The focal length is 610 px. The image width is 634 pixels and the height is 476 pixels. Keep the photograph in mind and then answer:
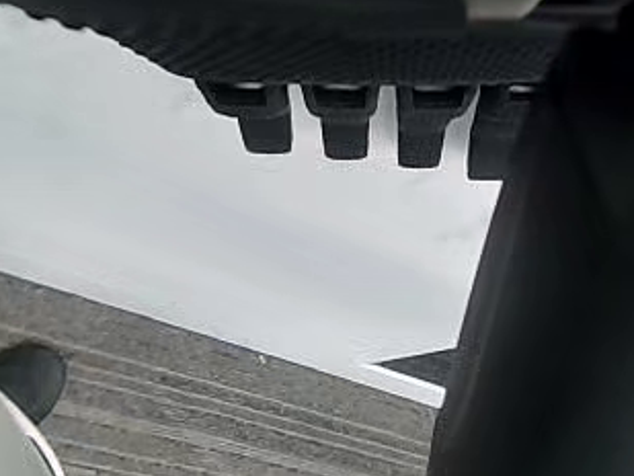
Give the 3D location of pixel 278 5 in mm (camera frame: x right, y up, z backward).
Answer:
(-3, 20, -54)

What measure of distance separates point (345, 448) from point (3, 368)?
1.143ft

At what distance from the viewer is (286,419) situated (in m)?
0.658

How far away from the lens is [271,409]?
654mm

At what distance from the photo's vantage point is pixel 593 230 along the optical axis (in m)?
0.045

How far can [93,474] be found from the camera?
0.576 meters

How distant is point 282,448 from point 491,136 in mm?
590

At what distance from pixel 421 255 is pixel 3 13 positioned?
199 mm

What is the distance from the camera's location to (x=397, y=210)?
0.265 metres

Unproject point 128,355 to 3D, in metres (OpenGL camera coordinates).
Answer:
(-0.182, -0.116, -0.611)

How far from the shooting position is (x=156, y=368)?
24.35 inches

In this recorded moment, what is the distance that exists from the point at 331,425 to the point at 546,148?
2.173 feet

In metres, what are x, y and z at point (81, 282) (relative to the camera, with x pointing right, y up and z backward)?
(-0.204, -0.039, -0.556)

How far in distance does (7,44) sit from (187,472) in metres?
0.489

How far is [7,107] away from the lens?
26.5 cm

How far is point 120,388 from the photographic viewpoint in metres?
0.603

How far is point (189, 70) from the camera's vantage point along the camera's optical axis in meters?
0.076

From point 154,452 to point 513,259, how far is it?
61.1 centimetres
